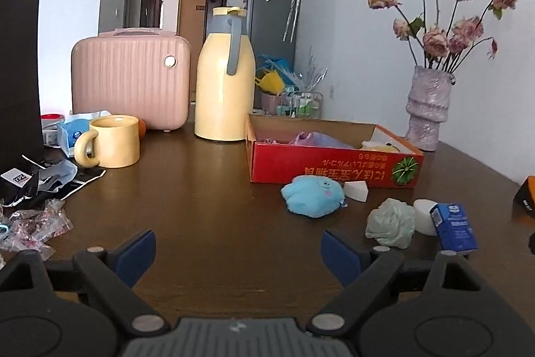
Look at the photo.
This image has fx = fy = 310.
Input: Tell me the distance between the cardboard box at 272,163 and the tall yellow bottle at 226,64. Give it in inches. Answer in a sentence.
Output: It's about 10.8 in.
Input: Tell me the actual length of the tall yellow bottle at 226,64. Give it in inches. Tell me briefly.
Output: Best guess, 12.1 in.
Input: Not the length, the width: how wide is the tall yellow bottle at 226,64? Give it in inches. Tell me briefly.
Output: Maybe 5.2 in.
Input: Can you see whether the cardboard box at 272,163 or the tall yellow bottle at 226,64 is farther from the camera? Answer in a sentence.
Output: The farther one is the tall yellow bottle.
